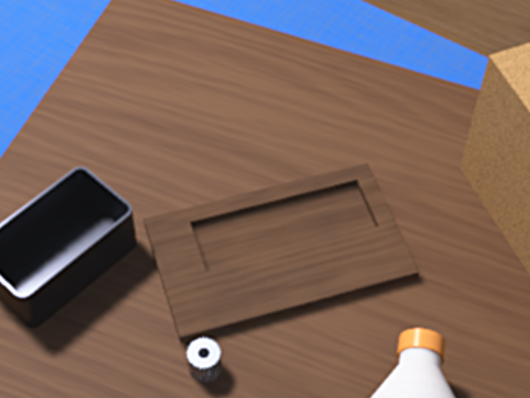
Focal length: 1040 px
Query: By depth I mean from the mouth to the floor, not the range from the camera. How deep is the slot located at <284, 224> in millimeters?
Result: 7 mm
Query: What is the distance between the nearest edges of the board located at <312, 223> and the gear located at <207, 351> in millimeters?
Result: 12 mm
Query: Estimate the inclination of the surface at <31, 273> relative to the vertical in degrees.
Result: 90 degrees
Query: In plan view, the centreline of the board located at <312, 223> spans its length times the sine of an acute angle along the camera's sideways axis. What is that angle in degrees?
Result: 72 degrees
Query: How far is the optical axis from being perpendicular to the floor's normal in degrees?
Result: 54 degrees
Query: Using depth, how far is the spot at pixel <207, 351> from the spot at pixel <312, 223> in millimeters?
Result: 138 mm
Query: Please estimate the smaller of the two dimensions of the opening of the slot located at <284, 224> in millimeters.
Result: 45 mm
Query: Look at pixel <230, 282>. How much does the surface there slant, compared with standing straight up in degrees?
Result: 90 degrees
